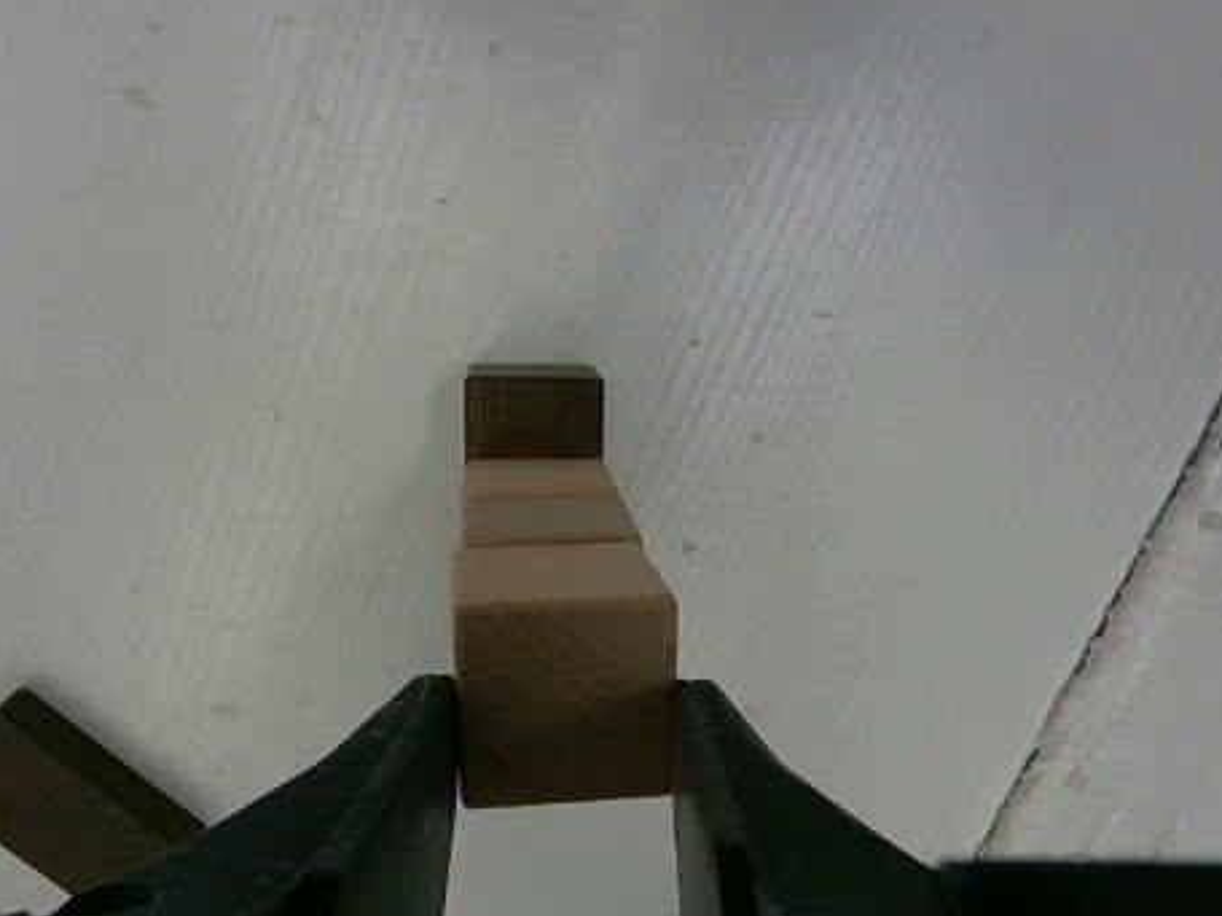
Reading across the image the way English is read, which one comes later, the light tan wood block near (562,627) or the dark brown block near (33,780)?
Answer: the light tan wood block
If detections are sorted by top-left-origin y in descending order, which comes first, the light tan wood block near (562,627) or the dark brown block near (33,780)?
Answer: the dark brown block
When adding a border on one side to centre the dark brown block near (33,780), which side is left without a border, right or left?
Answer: right
